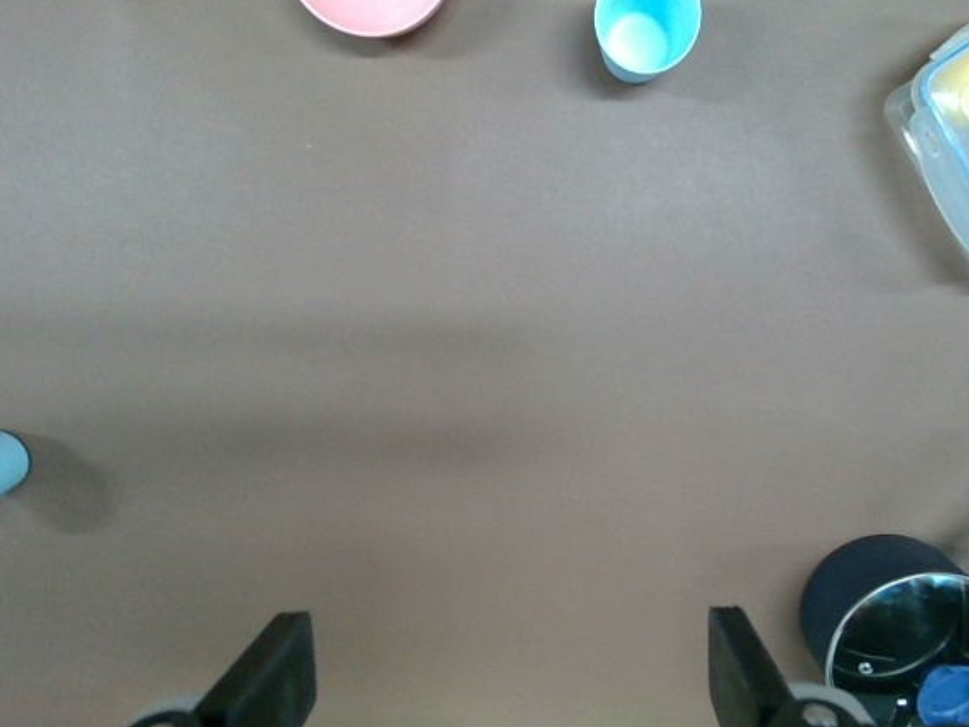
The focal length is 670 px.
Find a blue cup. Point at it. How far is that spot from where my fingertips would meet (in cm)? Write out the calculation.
Where the fingertips would meet: pixel (514, 616), depth ~ 16.4 cm
Blue cup: pixel (13, 455), depth ~ 60.8 cm
Ahead = object depth - fingertip depth = 60.8 - 16.4 = 44.4 cm
Right of the fingertips ~ -48.9 cm
Down from the fingertips ~ 1.6 cm
Straight-line distance = sqrt(ahead**2 + right**2 + down**2) = sqrt(44.4**2 + (-48.9)**2 + 1.6**2) = 66.1 cm
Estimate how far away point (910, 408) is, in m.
0.610
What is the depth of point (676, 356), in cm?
60.4
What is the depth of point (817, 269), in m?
0.587
